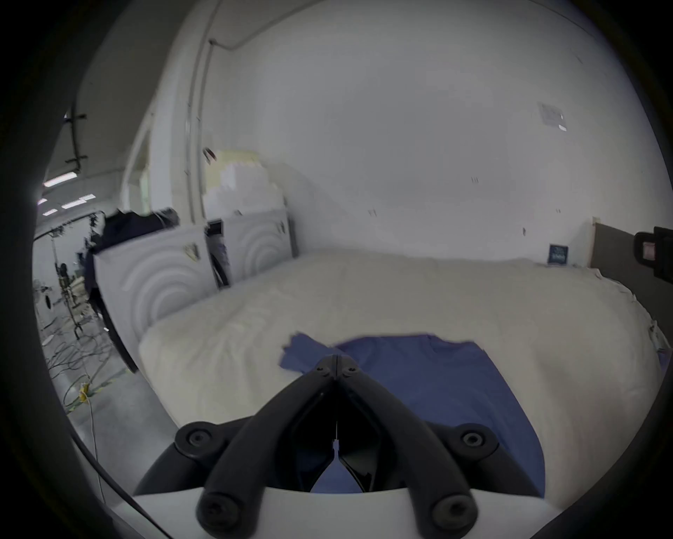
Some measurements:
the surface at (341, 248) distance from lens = 138 centimeters.
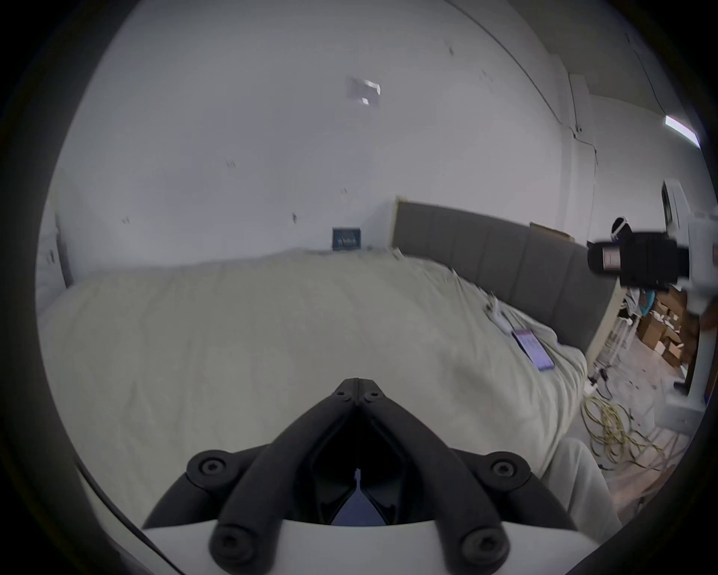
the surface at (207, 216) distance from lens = 83 centimeters.
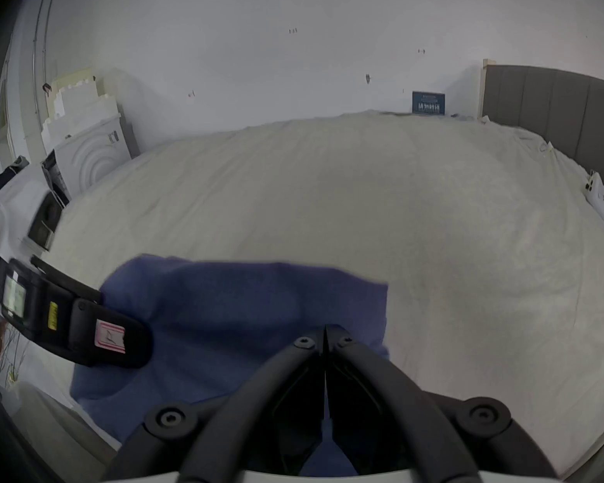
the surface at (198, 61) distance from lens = 86 centimeters.
